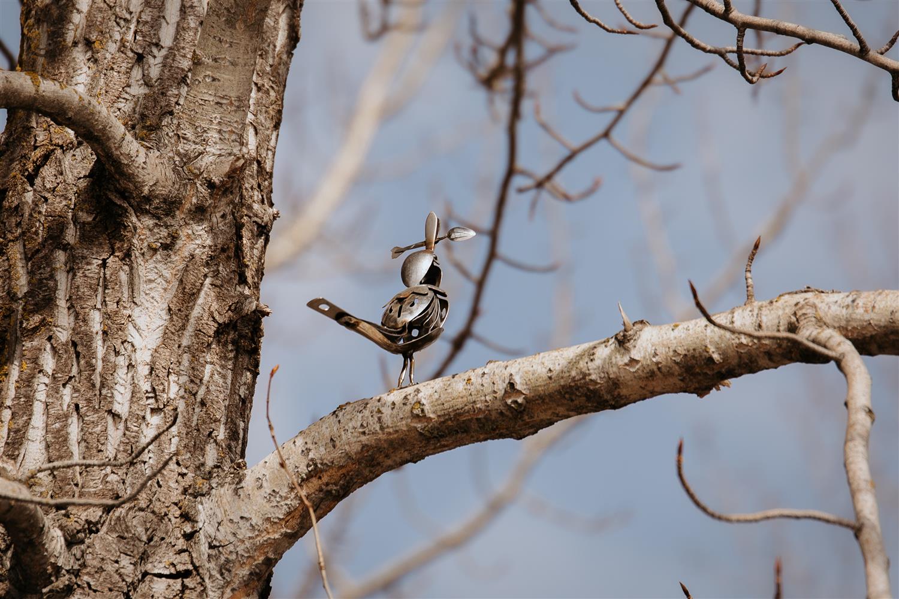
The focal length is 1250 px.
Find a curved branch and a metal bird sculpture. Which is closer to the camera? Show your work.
Curved branch: pixel (754, 514), depth ≈ 98.4 cm
Metal bird sculpture: pixel (408, 303), depth ≈ 142.0 cm
Depths: 98.4 < 142.0
Closer: curved branch
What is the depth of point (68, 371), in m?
1.34
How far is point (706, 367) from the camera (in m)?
1.19
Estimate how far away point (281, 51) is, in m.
1.60
